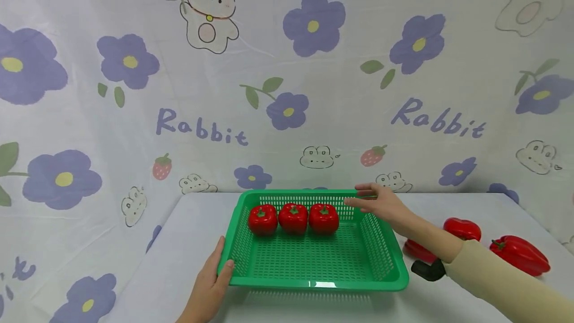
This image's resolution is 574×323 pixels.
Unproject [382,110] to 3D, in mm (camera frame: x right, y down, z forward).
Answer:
(246, -137, 575)

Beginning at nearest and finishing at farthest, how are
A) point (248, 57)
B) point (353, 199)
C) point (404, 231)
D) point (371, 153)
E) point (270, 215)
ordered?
1. point (404, 231)
2. point (353, 199)
3. point (248, 57)
4. point (270, 215)
5. point (371, 153)

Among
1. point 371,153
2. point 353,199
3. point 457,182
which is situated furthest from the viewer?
point 457,182

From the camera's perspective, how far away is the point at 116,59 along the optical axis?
1.624ft

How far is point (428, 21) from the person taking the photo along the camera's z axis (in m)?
0.46

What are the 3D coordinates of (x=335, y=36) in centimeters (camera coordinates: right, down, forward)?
(10.8, -27.8, 47.4)

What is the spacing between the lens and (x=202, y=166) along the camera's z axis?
0.74 meters

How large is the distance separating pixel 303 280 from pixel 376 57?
54.9cm

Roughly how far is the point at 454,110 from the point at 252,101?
49.7cm

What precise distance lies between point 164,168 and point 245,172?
235mm

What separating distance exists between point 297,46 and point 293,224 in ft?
1.45

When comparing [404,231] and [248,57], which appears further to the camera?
[248,57]

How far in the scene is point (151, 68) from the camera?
0.54 metres

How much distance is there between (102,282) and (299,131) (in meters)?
0.57

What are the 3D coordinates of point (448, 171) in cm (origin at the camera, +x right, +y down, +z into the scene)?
(49.6, 3.6, 69.9)

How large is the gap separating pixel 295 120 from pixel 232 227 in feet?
1.05

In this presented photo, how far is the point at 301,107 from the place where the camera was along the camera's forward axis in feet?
1.87

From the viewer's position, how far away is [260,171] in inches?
27.87

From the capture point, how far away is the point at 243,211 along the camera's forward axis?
583mm

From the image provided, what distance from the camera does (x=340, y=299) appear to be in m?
0.48

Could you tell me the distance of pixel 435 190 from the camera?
0.76m

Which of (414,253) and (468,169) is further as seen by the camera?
(468,169)

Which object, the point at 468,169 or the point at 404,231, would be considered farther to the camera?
the point at 468,169
